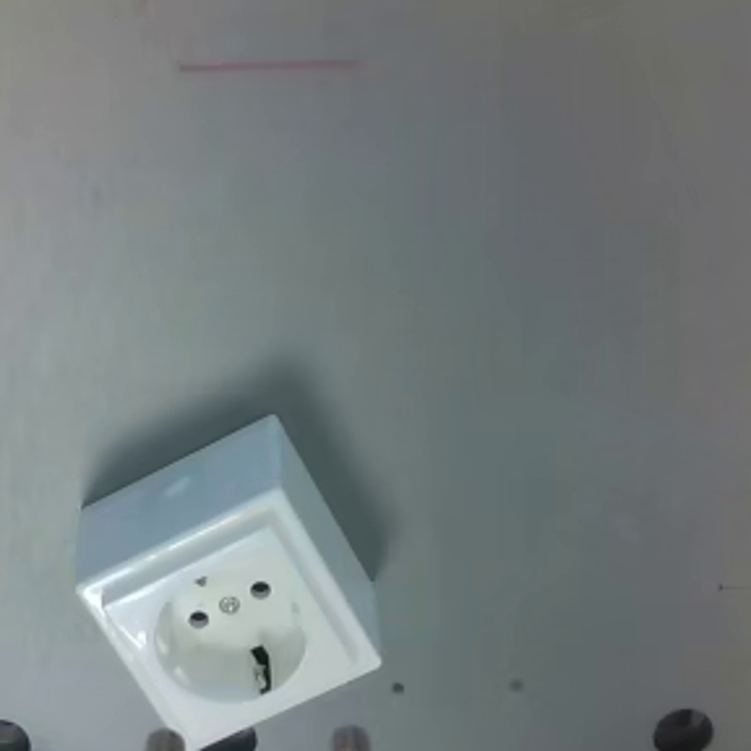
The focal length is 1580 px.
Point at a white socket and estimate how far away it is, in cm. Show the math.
Position in the image: (225, 585)
Edge pixels: (164, 468), (284, 708)
Size in the image = sqrt((284 - 164)^2 + (708 - 468)^2) = 268 px
True size: about 7.3 cm
Distance from the camera = focal length * true size / size in the image = 1580 * 7.3 / 268 = 43.0 cm
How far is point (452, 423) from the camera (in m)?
0.436
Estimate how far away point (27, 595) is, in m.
0.462
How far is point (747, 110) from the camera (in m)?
0.397
